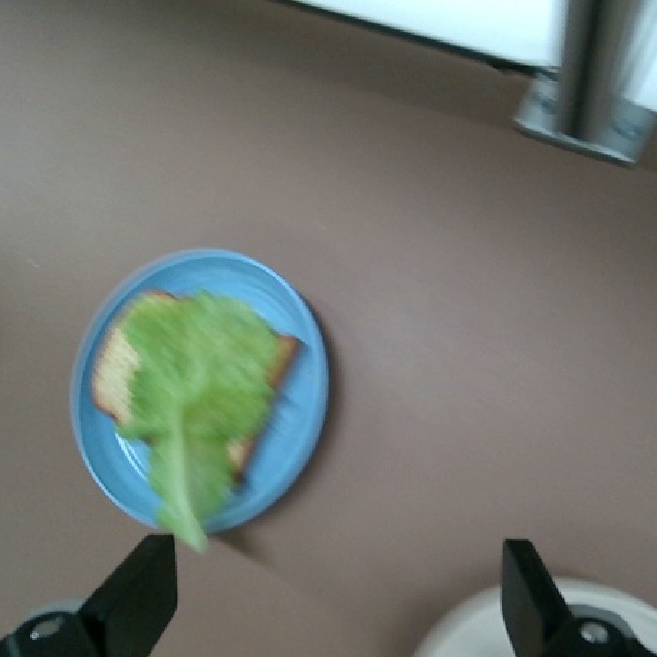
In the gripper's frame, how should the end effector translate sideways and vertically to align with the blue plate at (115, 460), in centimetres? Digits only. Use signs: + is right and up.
[-17.5, -4.7]
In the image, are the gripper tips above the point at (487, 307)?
no
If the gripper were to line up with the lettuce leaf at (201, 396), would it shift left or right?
left
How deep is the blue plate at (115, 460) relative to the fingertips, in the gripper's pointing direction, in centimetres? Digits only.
22.6
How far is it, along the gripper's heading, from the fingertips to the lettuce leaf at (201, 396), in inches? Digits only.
7.6
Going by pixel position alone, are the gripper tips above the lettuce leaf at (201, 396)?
no
